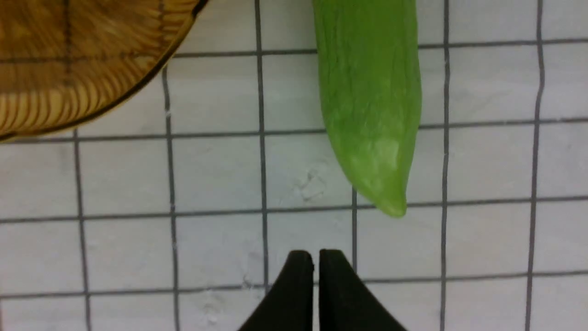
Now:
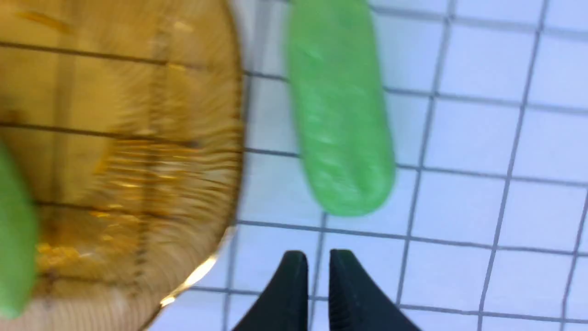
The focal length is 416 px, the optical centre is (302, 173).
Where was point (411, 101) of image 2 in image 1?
out of view
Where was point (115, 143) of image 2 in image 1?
out of view
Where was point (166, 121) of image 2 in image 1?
out of view
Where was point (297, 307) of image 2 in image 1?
on the gripper
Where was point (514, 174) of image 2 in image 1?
out of view
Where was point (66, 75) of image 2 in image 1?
out of view
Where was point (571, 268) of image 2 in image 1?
out of view
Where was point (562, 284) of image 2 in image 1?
out of view
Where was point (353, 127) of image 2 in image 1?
out of view
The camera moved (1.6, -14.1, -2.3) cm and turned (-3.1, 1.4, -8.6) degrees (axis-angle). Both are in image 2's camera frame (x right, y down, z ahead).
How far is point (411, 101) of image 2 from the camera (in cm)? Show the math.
In image 1: out of view, so can't triangulate
Depth by eye ≈ 22.0 cm
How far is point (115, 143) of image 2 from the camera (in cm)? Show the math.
In image 1: out of view, so can't triangulate
Depth by eye ≈ 21.6 cm
